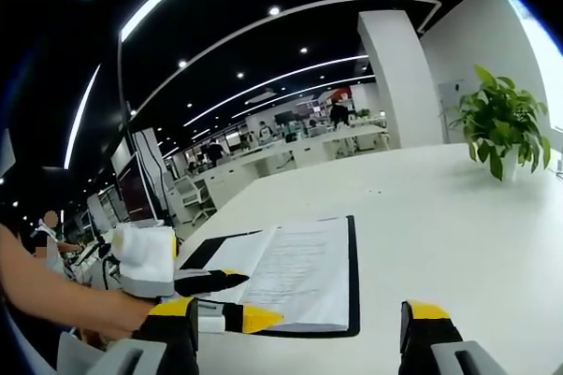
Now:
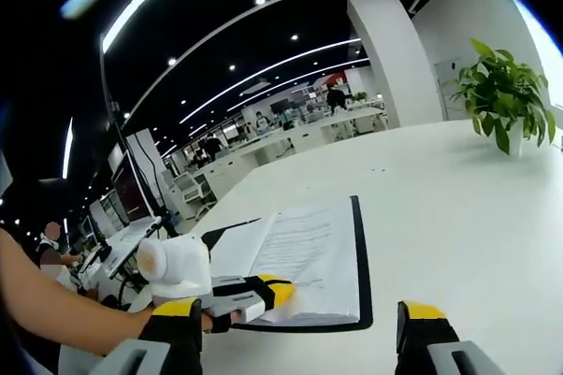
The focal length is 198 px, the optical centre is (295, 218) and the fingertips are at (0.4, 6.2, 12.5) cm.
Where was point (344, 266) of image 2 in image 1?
[337, 279]
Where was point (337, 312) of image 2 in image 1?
[328, 321]
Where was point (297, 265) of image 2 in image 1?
[294, 276]
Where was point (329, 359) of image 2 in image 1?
[320, 362]
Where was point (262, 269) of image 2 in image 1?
[261, 278]
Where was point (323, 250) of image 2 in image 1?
[318, 264]
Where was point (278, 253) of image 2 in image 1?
[276, 265]
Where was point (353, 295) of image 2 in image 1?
[344, 306]
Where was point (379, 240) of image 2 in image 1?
[372, 257]
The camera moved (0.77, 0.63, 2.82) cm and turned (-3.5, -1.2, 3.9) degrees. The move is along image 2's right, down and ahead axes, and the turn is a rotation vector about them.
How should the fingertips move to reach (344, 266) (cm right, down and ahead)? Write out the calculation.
Match in image 1: (337, 279)
Lens distortion: small
Corrected for the turn = (337, 279) rotated by (3.5, 1.2, -3.9) degrees = (344, 263)
Disparity in y = 263 - 266 = -3 px, too small to triangulate
Depth: about 27.0 cm
Right of the camera: about 6.9 cm
Down from the camera: about 6.8 cm
From the fingertips = (right, down, depth) - fingertips = (6.9, 6.8, 27.0) - (0.4, 6.2, 12.5) = (6.5, 0.6, 14.5) cm
Would closing now pinch that exact spot? no
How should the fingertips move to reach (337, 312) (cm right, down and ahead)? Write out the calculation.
Match in image 1: (328, 321)
Lens distortion: too large to triangulate
Depth: about 20.7 cm
Right of the camera: about 4.9 cm
Down from the camera: about 10.9 cm
From the fingertips = (right, down, depth) - fingertips = (4.9, 10.9, 20.7) - (0.4, 6.2, 12.5) = (4.5, 4.7, 8.2) cm
Would closing now pinch that exact spot? no
